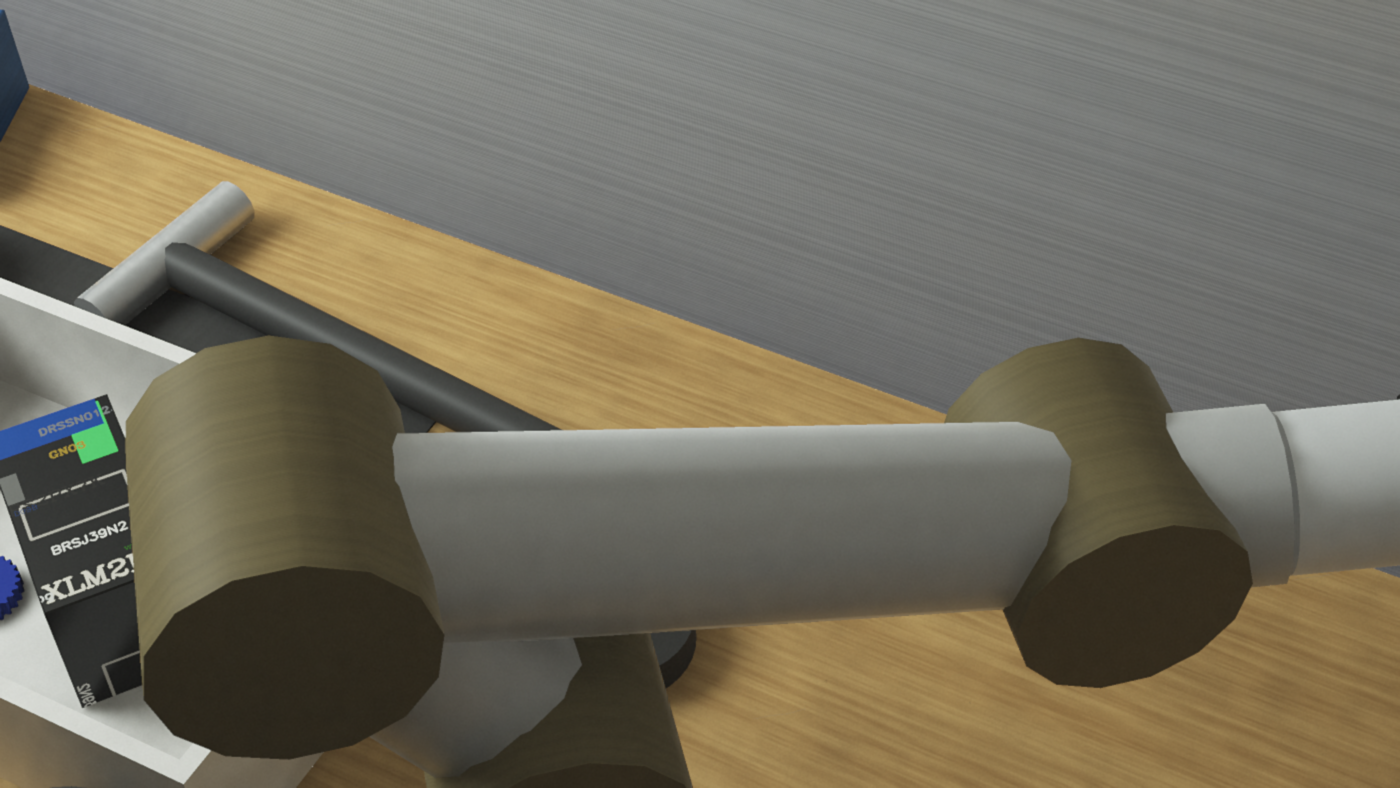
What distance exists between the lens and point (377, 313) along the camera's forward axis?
119.9 cm

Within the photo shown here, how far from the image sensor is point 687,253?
1619mm

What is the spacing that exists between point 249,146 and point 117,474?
820 millimetres

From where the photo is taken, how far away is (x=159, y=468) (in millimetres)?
697

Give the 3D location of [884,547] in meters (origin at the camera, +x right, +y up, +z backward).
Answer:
(0.064, -0.053, -0.784)

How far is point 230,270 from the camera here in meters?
1.188

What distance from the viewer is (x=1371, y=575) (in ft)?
3.431

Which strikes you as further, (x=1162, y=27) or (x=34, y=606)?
(x=1162, y=27)

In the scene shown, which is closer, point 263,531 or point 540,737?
point 263,531

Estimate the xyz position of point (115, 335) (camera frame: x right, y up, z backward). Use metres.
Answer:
(-0.281, 0.028, -1.085)

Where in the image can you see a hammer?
(283,313)

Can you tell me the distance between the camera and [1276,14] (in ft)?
4.049

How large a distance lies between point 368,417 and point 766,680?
351mm

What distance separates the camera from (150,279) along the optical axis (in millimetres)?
1193

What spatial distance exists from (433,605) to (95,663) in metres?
0.370

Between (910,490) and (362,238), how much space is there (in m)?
0.532

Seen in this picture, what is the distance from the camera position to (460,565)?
711 millimetres
